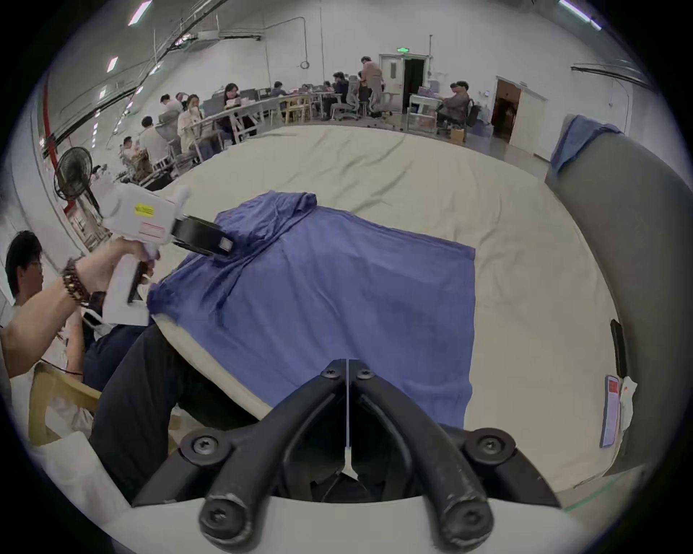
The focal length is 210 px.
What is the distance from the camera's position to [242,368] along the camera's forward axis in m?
0.237

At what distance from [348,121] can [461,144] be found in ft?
8.191

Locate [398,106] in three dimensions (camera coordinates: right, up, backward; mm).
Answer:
(947, 3090, -2792)

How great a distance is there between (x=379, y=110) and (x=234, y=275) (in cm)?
402.4

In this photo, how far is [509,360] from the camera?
22.5cm

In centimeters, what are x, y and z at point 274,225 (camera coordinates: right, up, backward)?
(-15.5, 11.2, -41.6)

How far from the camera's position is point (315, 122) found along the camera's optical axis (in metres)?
3.909

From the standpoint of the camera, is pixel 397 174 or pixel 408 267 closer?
pixel 408 267

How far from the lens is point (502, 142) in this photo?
3.969 metres

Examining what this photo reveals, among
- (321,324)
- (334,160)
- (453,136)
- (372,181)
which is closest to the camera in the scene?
(321,324)

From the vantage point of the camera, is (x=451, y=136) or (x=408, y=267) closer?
(x=408, y=267)

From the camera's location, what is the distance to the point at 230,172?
70.9cm

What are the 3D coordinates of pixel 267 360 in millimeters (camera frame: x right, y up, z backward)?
(-105, -111, -246)

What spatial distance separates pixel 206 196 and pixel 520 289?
932mm

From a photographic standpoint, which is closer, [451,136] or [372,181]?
[372,181]

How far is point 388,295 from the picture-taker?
0.307 metres

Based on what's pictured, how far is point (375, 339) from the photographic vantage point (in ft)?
0.863

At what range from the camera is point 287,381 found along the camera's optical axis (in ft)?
0.753

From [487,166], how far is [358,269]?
0.927m

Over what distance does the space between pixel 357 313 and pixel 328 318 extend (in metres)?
0.042

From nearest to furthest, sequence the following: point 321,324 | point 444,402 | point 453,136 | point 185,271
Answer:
point 444,402, point 321,324, point 185,271, point 453,136

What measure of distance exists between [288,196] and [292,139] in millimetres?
744

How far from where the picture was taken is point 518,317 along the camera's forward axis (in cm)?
26.8
